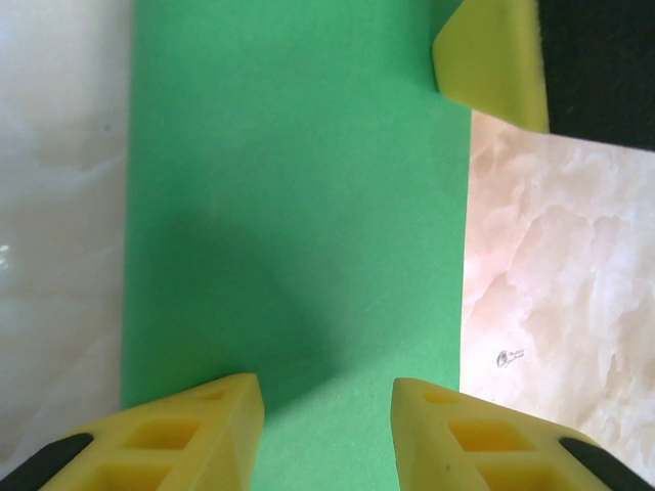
camera distance point (383, 225) minus point (113, 17) (m):
0.034
depth reading for the paper @ (297, 205) (m):
0.092
depth reading for point (178, 262) (m):
0.082
estimated depth of point (277, 162) (m):
0.088
camera-to-point (121, 94) distance (m):
0.073
